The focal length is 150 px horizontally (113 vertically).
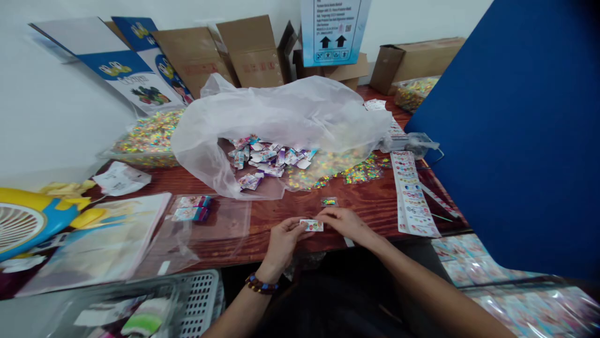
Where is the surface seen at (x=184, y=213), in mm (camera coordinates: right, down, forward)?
(-314, 161, 388)

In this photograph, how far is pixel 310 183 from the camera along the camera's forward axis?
0.472 m

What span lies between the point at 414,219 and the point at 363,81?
120.8 centimetres

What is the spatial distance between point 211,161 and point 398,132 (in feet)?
2.033

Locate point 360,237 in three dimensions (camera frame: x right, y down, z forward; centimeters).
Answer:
(10.7, 17.5, 27.8)

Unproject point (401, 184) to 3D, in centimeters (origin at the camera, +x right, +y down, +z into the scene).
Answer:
(29.6, 6.6, 44.5)

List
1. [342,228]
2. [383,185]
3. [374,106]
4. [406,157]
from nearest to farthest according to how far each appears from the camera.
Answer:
[342,228]
[383,185]
[406,157]
[374,106]

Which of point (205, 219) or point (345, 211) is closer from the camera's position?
point (345, 211)

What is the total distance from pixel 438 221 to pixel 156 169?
3.194 ft

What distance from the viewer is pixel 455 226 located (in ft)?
1.221

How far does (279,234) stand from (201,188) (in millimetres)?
368

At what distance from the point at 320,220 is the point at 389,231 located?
182mm

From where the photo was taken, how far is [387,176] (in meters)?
0.486

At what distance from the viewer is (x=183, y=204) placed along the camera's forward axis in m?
0.402

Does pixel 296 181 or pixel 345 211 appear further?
pixel 296 181

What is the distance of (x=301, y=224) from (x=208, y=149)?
1.013ft

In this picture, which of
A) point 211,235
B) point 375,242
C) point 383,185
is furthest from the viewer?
point 383,185

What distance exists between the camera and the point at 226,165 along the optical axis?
411mm

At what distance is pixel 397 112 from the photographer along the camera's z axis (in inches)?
30.24

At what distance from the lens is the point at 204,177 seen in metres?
0.373

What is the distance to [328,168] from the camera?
0.467 metres

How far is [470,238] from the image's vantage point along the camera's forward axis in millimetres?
395

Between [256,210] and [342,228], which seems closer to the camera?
[342,228]
